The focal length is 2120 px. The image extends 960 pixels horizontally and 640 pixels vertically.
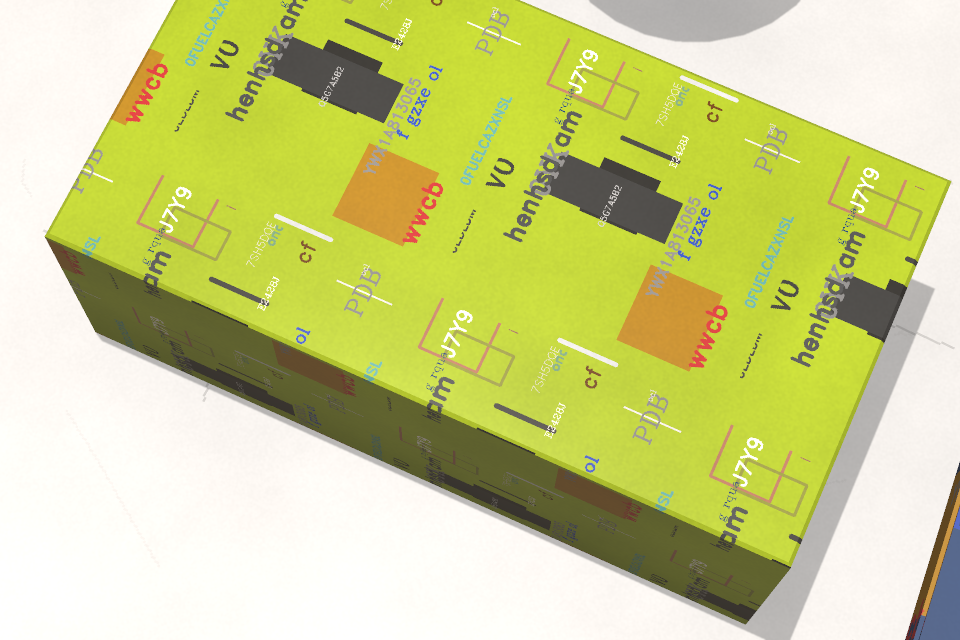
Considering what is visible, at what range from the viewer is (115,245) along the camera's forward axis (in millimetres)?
419

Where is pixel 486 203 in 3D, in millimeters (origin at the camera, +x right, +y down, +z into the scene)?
(1, -23, 423)

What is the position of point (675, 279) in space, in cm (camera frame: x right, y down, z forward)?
(3.9, -0.8, 41.8)

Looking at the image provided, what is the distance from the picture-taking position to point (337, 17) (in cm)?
43.5

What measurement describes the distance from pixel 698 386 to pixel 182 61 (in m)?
0.12

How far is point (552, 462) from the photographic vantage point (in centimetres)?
40.8

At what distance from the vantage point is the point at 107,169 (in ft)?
1.39

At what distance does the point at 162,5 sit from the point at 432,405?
14.9 cm

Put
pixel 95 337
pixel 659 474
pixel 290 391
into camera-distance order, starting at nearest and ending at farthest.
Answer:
pixel 659 474 < pixel 290 391 < pixel 95 337

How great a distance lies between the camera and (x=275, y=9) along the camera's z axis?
43.5cm

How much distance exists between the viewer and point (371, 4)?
0.44 meters

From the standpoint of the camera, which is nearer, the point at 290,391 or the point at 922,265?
the point at 290,391

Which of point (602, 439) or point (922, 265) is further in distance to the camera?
point (922, 265)

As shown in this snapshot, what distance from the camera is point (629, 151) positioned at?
0.43 metres

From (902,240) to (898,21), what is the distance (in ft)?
0.34

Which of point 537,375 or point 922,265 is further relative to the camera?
point 922,265

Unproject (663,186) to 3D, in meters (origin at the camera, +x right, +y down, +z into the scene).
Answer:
(0.037, -0.027, 0.424)

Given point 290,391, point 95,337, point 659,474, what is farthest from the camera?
point 95,337

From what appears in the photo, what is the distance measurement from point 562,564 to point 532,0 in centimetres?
13.7

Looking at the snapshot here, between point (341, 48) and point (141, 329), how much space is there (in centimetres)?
7.7

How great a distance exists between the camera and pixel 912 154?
1.633 ft

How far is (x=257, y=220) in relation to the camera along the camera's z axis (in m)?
0.42
